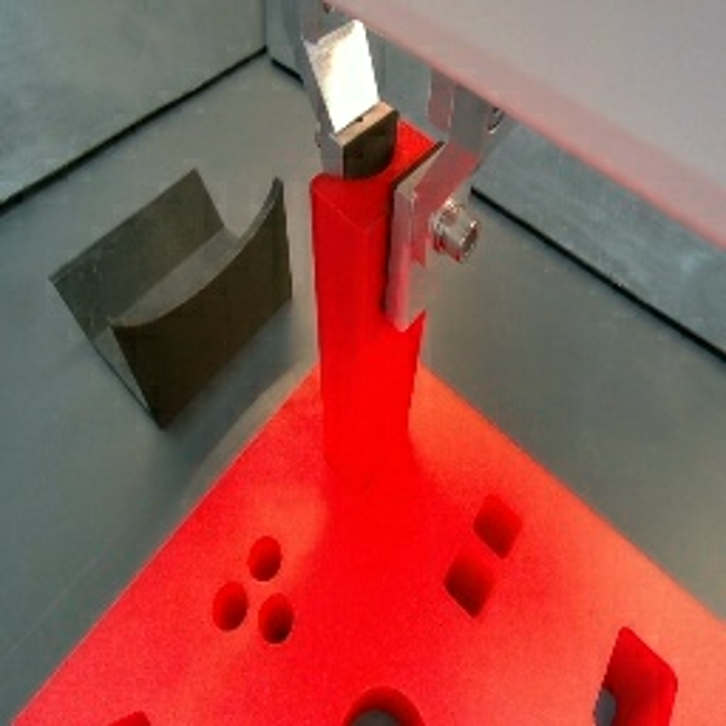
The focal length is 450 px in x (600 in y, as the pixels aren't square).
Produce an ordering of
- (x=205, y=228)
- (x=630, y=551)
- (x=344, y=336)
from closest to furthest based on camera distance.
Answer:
(x=344, y=336) → (x=630, y=551) → (x=205, y=228)

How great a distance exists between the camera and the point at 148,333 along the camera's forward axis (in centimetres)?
24.4

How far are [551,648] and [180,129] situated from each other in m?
0.441

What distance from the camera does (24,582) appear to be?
238 mm

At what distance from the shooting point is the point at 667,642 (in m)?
0.183

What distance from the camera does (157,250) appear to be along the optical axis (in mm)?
328

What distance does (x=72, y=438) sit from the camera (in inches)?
10.96

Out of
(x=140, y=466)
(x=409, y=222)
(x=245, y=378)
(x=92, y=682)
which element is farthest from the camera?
(x=245, y=378)

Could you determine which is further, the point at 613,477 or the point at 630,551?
the point at 613,477

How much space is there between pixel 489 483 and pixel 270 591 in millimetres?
108

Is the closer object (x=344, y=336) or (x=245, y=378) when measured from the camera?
(x=344, y=336)

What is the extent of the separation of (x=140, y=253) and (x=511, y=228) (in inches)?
11.58

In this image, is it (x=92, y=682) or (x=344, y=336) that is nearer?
(x=344, y=336)

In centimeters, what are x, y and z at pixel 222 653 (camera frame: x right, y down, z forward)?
(-5.4, 8.8, 17.9)

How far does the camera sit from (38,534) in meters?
0.250

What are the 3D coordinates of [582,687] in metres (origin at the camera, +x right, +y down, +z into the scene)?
(0.091, 0.096, 0.175)

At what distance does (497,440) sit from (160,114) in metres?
0.407

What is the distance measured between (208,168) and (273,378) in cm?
19.2

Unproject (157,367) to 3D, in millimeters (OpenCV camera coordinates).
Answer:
(-115, 1, 258)

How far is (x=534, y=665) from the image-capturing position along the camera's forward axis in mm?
179

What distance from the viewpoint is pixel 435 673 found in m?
0.177

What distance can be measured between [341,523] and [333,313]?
0.090 m

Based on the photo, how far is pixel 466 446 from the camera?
22.3 centimetres
